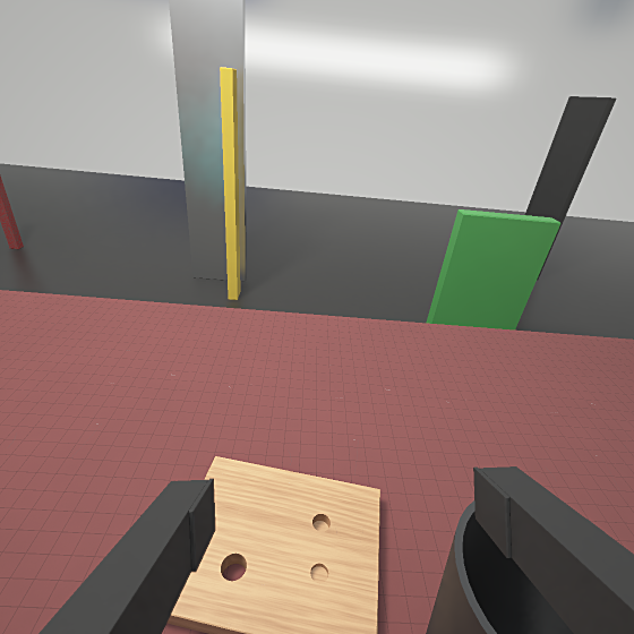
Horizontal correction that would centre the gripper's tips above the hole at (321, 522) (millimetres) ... 62
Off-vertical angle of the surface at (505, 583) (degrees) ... 6
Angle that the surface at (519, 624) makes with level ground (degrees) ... 84
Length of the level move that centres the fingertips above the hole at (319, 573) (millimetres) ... 31
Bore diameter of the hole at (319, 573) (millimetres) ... 11
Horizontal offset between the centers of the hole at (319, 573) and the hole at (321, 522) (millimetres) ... 31
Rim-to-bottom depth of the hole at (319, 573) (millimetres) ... 4
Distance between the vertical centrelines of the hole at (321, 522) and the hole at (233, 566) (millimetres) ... 60
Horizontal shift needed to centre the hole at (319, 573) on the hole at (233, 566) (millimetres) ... 51
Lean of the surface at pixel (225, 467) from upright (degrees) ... 90
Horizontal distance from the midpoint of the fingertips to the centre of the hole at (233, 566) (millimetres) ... 59
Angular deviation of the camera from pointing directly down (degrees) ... 59
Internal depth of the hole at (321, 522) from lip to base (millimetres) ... 8
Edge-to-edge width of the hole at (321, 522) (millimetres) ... 12
